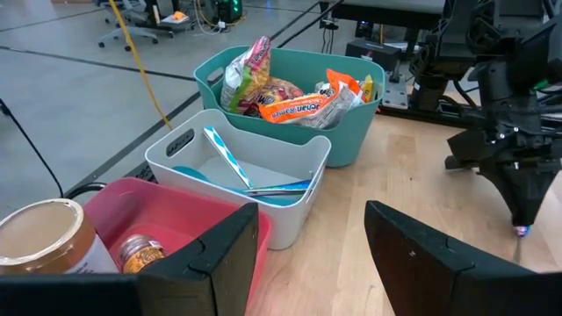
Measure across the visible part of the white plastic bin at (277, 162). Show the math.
Real span ~ 20.0 cm
Edge pixels: (171, 131), (314, 200)
Span in the image = sqrt((314 - 171)**2 + (200 - 131)**2) = 159 px
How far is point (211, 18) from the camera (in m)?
4.150
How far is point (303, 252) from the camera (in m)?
0.320
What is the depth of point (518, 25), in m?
0.344
